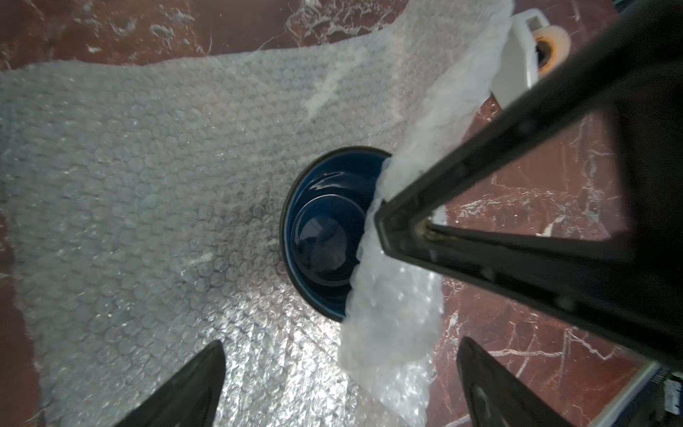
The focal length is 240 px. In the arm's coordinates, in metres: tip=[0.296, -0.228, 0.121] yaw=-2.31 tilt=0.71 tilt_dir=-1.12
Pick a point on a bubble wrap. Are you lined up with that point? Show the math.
Bubble wrap: at (153, 161)
Spot straight below the gripper: (300, 302)
Offset right in the image: about -0.112 m
Offset up in the image: about 0.101 m
Image right, in the arm's axes = (cos(yaw), sin(yaw)) = (cos(-2.31), sin(-2.31)) = (-0.674, -0.739)
Image up, in the arm's axes = (-sin(yaw), cos(yaw)) = (0.739, -0.674)
Move = offset right * image right + offset up * image up = -0.112 * (-0.674, -0.739) + 0.101 * (0.739, -0.674) = (0.150, 0.015) m
Goal = tip + move = (0.296, -0.228) + (0.150, 0.015) = (0.446, -0.213) m
Length of the move = sqrt(0.150^2 + 0.015^2) = 0.151 m
Lined up (within 0.02 m)? 0.151 >= 0.02, so no
